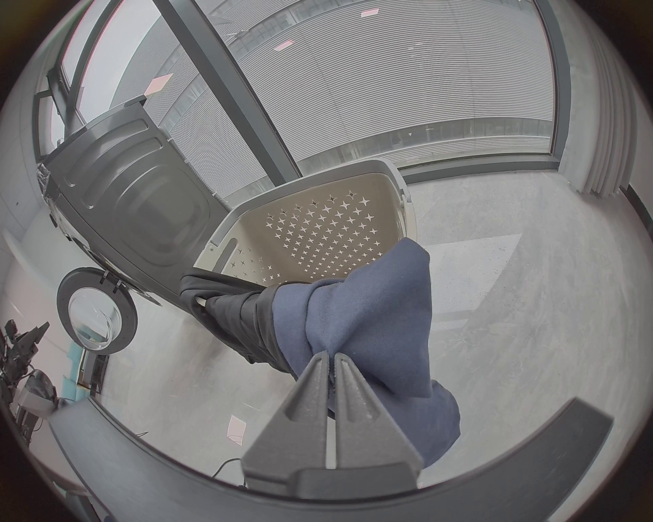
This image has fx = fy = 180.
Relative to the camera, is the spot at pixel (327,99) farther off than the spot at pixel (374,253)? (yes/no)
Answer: Yes
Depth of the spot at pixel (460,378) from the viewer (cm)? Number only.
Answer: 28.3
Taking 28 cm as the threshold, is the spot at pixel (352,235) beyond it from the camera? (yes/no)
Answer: Yes
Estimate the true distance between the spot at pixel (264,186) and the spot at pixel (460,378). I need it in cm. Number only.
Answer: 116.7
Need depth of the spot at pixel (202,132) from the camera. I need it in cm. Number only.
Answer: 68.2
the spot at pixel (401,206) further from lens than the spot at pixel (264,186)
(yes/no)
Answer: No
